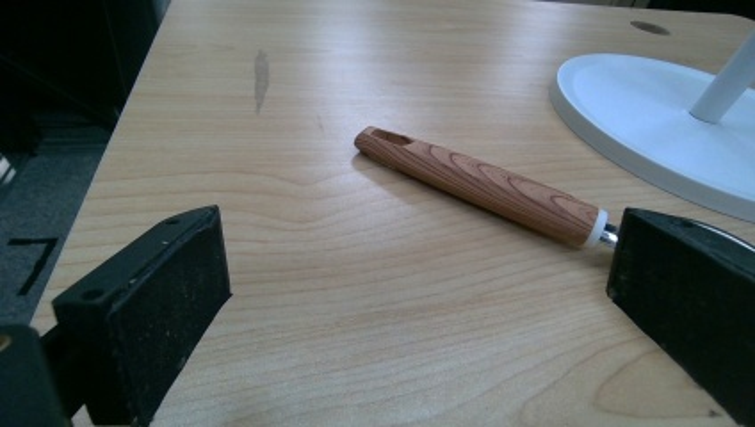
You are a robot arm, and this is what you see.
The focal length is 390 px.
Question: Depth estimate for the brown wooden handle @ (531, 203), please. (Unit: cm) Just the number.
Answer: 16.7

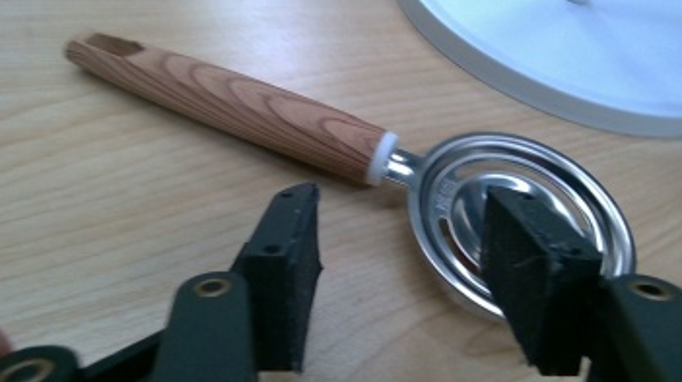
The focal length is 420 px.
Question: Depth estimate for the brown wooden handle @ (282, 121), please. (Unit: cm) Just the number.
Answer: 13.3

